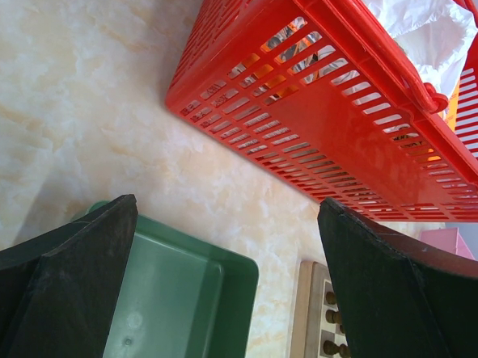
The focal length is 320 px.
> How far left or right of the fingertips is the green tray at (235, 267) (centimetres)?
Probably 1.2 centimetres to the right.
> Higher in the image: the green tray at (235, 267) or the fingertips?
In the image, the fingertips appear higher than the green tray at (235, 267).
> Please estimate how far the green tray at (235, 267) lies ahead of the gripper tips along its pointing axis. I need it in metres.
Still 0.054 metres.
